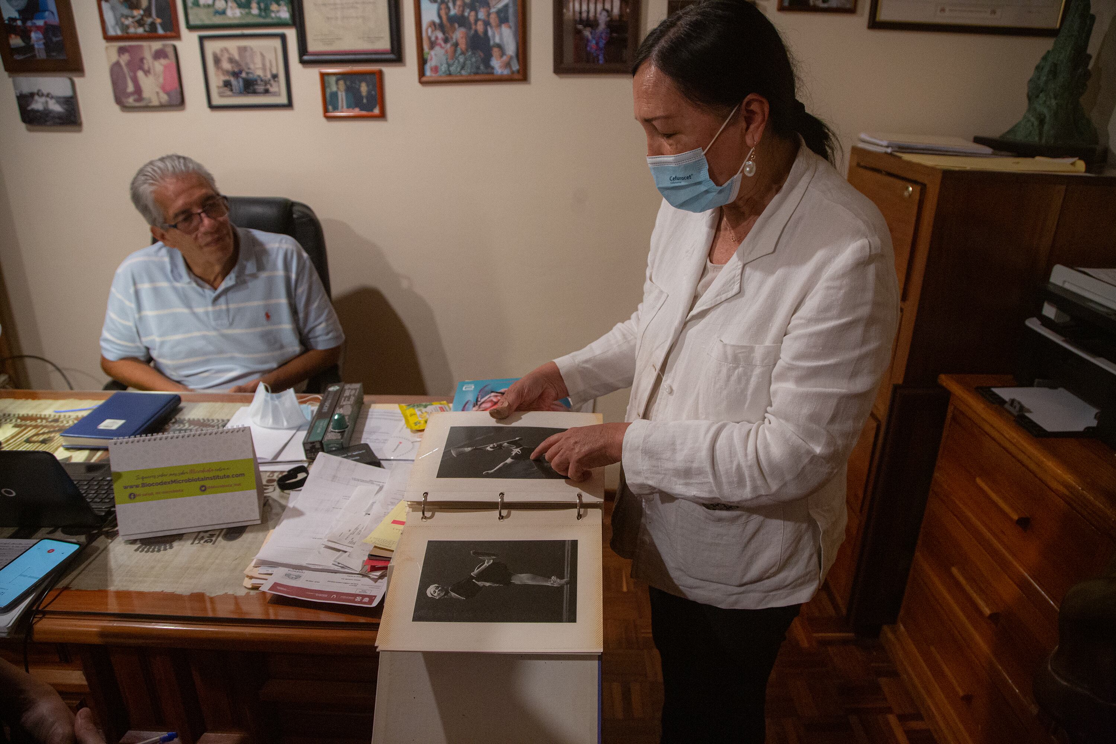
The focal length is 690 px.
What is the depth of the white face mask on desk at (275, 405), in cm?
155.6
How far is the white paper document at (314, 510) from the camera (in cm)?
122.4
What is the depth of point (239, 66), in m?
2.164
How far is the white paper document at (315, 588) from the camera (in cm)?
104.8
